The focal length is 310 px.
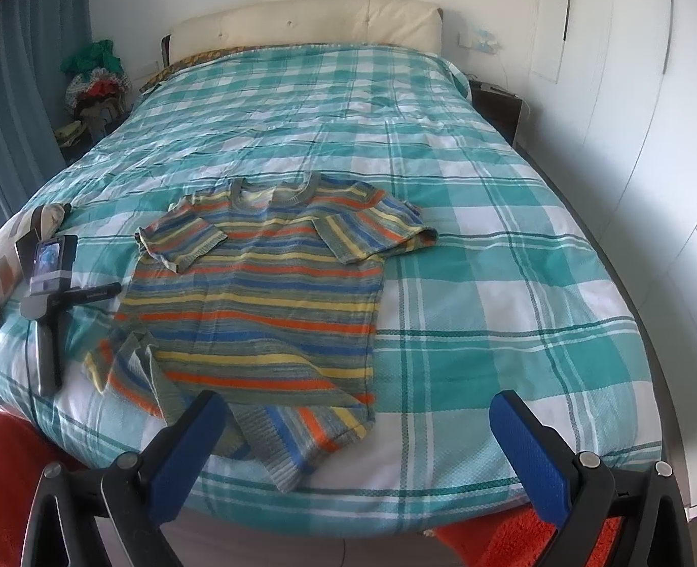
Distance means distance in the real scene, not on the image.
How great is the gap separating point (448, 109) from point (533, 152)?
3.612 ft

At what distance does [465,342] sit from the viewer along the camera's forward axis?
0.32m

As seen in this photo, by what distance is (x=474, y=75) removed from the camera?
152.0 centimetres

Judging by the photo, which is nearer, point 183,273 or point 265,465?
point 265,465

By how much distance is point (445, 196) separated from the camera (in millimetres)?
511

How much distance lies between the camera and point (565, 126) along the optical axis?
1209 millimetres

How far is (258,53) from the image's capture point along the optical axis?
1.27 meters

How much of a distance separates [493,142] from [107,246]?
918mm

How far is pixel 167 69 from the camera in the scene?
1.33 m

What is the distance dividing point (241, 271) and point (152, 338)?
14.5 cm

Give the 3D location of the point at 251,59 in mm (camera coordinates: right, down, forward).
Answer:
(-513, -1191, 1275)

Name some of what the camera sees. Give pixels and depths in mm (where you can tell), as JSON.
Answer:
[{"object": "cream headboard", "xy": [305, 24]}, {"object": "sweater", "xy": [260, 299], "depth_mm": 358}]

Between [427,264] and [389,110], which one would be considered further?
[389,110]

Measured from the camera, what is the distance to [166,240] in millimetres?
448

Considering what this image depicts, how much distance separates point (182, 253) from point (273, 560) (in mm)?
687

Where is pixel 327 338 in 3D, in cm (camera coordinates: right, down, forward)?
(-2.2, 5.7, 32.2)

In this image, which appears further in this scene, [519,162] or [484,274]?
[519,162]

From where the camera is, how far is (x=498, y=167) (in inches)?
22.58
